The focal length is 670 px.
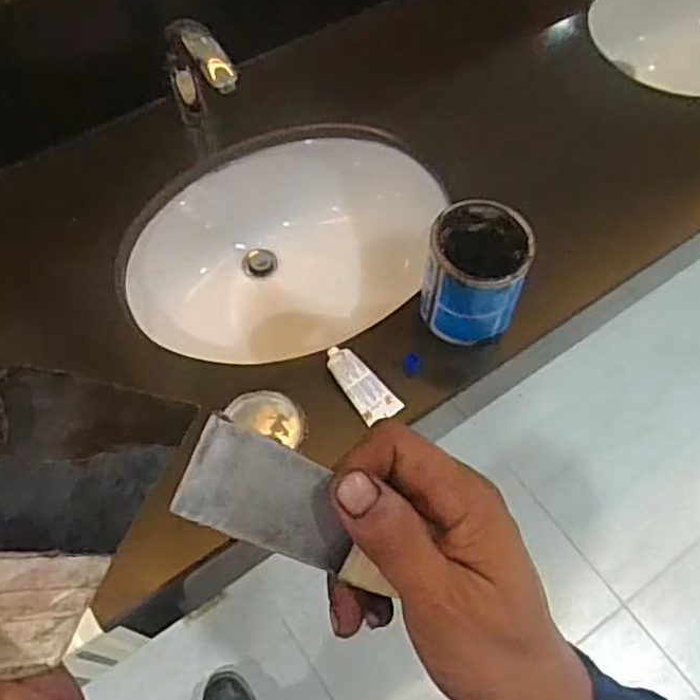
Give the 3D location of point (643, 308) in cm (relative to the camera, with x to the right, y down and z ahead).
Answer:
(72.6, -10.3, 163.3)

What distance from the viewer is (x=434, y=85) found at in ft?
3.634

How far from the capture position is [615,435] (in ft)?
5.014

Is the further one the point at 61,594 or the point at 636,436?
the point at 636,436

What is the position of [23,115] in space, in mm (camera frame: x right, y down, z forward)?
(-551, -395, 1182)

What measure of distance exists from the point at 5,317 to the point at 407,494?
2.361 ft

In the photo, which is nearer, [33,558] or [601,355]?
[33,558]

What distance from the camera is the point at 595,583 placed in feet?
4.692

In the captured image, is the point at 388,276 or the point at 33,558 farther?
the point at 388,276

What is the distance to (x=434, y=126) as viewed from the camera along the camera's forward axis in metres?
1.108

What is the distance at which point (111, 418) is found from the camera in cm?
21.3

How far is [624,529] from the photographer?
1.463 metres

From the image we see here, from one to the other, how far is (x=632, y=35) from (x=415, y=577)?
1.316m

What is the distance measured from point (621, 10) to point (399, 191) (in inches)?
26.71

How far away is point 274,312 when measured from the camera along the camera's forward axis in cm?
101.2

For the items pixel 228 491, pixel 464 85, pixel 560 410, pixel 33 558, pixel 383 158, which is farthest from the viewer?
pixel 560 410

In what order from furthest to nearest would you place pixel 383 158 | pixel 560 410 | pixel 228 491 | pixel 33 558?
pixel 560 410 → pixel 383 158 → pixel 228 491 → pixel 33 558

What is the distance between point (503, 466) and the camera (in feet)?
5.145

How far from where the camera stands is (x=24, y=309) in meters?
0.826

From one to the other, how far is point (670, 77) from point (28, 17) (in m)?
1.108

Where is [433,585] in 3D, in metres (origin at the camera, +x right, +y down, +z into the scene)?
(0.029, 0.083, 0.234)

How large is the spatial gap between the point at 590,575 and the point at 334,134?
3.550ft

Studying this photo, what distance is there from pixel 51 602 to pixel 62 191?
765 mm
